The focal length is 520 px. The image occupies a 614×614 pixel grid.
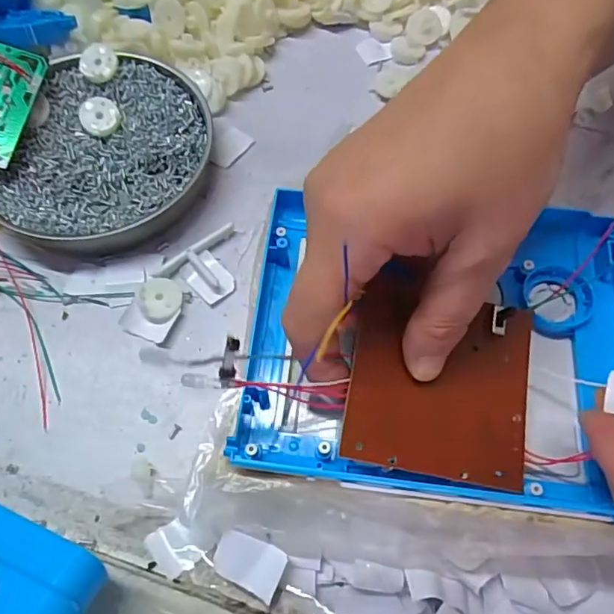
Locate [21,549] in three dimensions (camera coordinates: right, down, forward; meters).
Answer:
(-0.097, 0.082, 0.171)

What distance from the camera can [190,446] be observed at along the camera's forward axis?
0.794 feet

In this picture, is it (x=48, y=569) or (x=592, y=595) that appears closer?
(x=48, y=569)

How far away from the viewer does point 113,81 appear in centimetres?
31.9

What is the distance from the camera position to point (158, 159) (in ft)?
1.017

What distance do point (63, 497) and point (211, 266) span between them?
13.3 cm

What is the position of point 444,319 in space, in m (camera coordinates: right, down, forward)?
(0.049, 0.004, 0.186)

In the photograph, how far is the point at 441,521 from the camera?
195mm

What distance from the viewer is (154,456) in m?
0.240

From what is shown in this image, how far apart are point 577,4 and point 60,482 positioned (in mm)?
272

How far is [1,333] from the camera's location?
26.6cm

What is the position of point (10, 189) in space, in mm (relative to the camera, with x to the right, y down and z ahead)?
(-168, -67, 294)

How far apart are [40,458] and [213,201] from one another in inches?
6.50

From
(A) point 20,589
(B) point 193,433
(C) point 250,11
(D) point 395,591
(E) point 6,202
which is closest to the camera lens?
(A) point 20,589

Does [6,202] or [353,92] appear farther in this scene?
[353,92]

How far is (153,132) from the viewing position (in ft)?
1.028

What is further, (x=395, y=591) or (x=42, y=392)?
(x=42, y=392)

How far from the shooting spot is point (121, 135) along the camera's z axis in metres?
0.315

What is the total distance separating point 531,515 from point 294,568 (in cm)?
9.5

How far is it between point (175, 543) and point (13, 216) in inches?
7.74

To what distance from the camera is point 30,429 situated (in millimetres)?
245

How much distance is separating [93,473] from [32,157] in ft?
0.619

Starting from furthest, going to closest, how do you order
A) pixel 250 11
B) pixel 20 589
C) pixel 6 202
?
pixel 250 11, pixel 6 202, pixel 20 589
